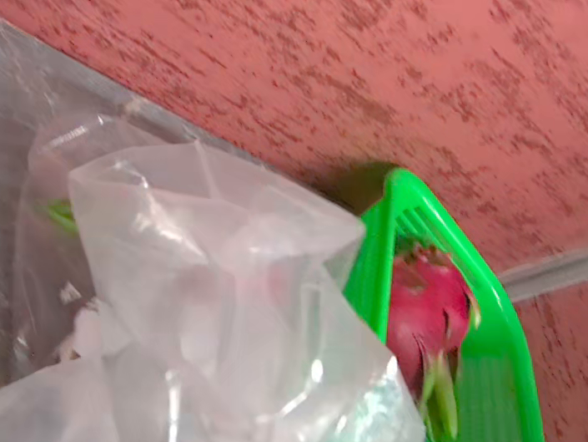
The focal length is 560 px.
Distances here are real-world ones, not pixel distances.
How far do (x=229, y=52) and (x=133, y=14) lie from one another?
93 mm

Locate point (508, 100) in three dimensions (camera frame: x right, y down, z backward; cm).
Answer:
(19.9, -11.4, -60.5)

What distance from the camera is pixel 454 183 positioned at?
0.73m

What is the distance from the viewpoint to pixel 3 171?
0.35 metres

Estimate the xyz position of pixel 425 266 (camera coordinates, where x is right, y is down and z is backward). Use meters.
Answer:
(0.130, 0.041, -0.657)

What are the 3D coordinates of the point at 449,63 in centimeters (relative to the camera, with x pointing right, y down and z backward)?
(13.3, -13.7, -54.5)

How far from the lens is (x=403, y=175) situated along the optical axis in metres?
0.65

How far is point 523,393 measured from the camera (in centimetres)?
68.9

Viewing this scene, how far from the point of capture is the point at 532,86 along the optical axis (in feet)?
1.95

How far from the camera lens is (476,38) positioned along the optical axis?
52.2 centimetres

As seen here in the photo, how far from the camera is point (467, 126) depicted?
63.6cm

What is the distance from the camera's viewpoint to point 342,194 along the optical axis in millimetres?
724

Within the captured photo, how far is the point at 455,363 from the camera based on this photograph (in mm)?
684
